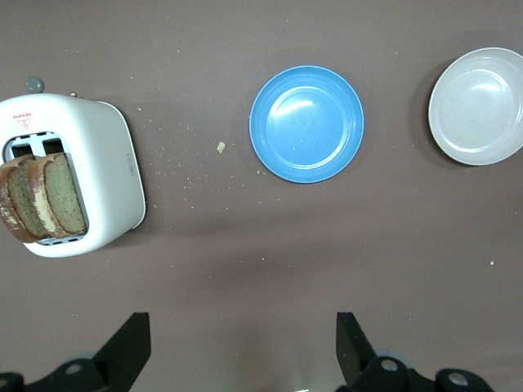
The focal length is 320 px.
| width of the blue plate near x=306, y=126 | 8 in |
| depth at the white toaster near x=41, y=124 | 16 in |
| farther item, the bread slice near x=19, y=214 vs the blue plate near x=306, y=126 | the blue plate |
